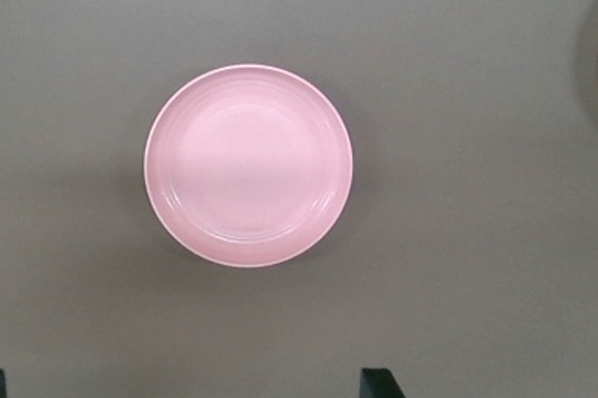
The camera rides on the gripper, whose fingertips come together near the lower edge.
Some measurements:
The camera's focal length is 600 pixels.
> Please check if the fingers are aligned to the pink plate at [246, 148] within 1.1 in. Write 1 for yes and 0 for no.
0
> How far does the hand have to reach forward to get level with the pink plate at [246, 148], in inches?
Roughly 16.7 in.
